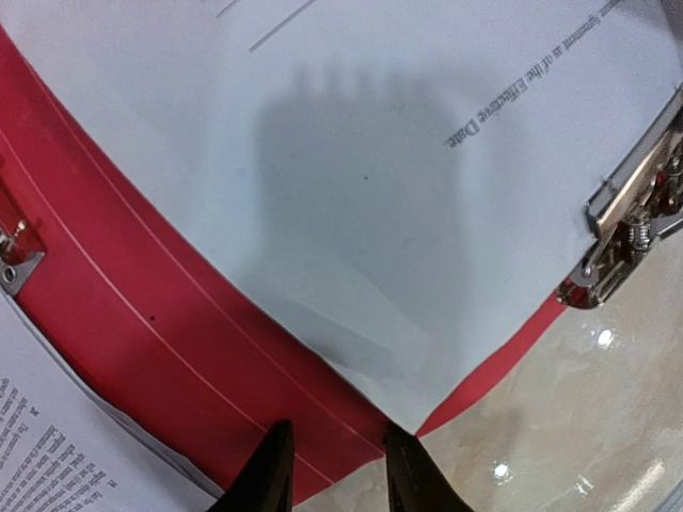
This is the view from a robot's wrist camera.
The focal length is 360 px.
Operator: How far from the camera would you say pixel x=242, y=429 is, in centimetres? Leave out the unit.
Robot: 9.0
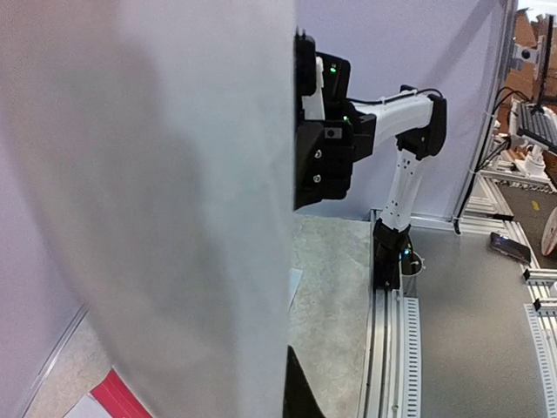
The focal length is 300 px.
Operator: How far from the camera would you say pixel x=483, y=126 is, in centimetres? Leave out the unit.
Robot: 66.6
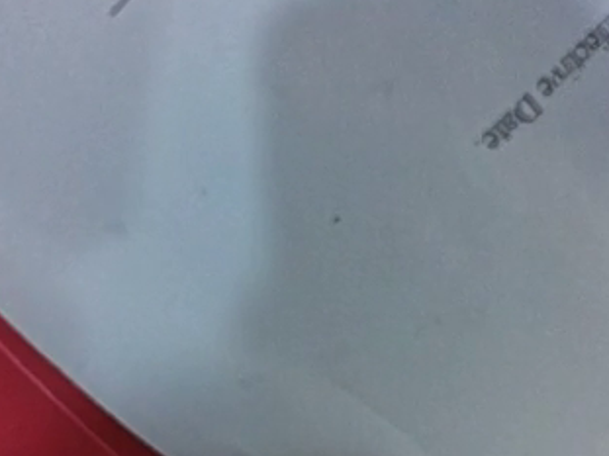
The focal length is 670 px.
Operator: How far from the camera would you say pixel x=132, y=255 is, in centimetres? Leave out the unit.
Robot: 6.4
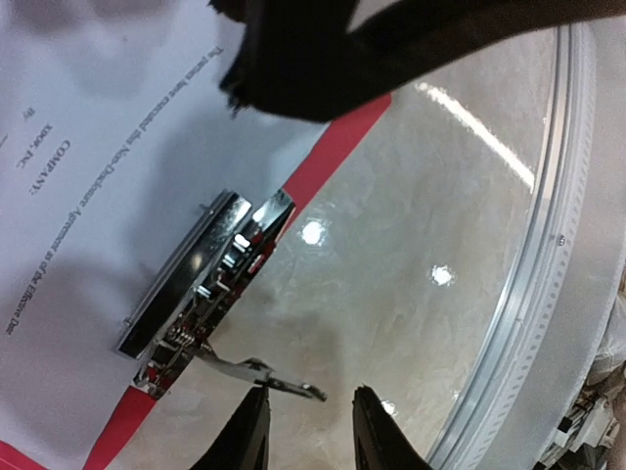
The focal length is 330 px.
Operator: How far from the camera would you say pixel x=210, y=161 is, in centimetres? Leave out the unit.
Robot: 10.7
